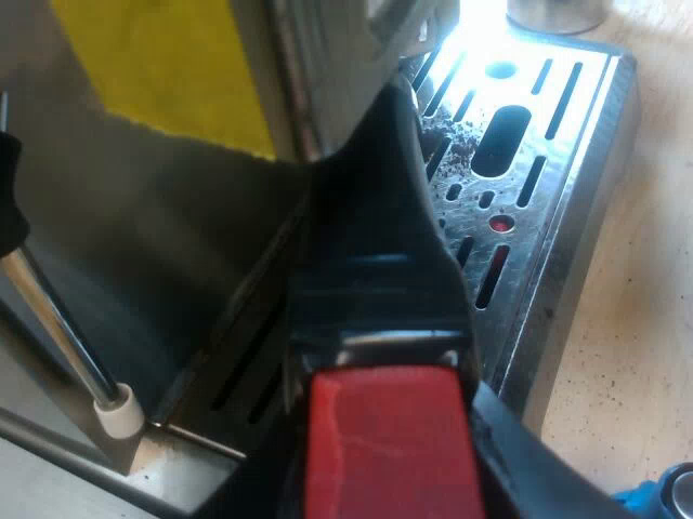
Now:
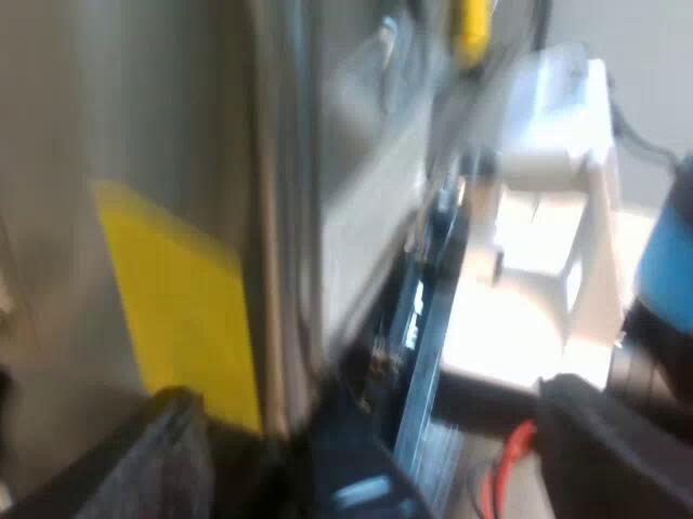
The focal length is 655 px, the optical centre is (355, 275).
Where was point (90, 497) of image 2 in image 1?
on the gripper
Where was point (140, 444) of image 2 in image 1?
on the gripper
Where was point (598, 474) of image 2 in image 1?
on the gripper
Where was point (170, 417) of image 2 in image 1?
on the gripper
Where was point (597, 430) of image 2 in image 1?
on the gripper
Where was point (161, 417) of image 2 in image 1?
on the gripper
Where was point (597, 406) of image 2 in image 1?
on the gripper
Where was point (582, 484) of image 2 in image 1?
on the gripper
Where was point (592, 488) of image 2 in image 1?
on the gripper
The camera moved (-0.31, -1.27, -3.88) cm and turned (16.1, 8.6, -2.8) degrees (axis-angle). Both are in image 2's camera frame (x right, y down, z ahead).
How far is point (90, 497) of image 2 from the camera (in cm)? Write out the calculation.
Match in image 1: it moves with the camera, so can't triangulate
Estimated depth ≈ 8.0 cm
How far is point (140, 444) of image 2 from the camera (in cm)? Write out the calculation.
Match in image 1: it moves with the camera, so can't triangulate
Estimated depth ≈ 9.3 cm
